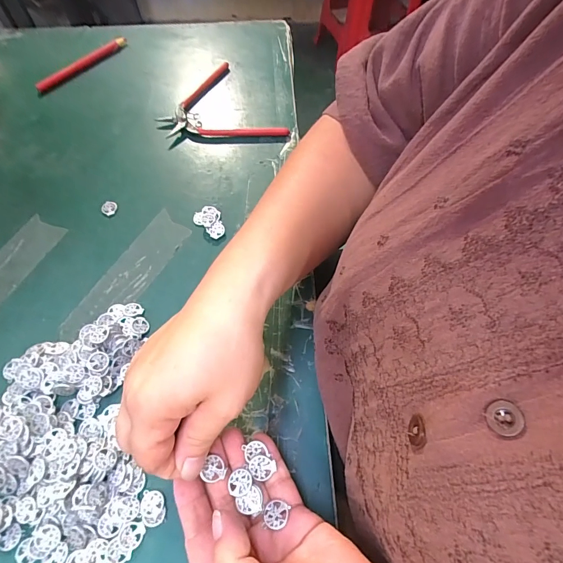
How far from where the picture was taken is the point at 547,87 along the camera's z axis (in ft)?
0.44

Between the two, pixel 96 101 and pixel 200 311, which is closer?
pixel 200 311

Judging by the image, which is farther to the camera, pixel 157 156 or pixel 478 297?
pixel 157 156

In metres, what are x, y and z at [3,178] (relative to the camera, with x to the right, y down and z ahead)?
(-0.298, -0.110, 0.370)

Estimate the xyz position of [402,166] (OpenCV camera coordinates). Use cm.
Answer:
(7.5, -7.1, 21.4)

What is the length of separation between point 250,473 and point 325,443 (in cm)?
6.6

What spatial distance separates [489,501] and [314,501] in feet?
0.45

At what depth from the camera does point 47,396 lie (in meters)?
0.26

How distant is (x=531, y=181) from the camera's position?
0.448 feet

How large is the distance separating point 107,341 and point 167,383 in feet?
0.43

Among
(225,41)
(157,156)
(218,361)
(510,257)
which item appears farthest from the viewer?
(225,41)

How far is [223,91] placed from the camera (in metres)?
0.46

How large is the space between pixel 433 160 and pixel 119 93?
416 millimetres

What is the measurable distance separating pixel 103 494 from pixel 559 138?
0.31m

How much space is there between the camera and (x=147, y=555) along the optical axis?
220 mm

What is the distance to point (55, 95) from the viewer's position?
42.8cm

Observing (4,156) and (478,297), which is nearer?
(478,297)

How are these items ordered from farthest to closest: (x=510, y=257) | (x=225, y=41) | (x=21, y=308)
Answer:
(x=225, y=41) → (x=21, y=308) → (x=510, y=257)

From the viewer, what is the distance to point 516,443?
0.421 ft

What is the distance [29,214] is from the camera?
1.138 ft

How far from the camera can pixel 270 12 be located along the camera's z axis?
1.94 meters

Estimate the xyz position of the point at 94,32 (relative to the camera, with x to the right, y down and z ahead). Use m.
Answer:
(-0.273, -0.363, 0.505)

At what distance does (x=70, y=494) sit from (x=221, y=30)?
56.8cm
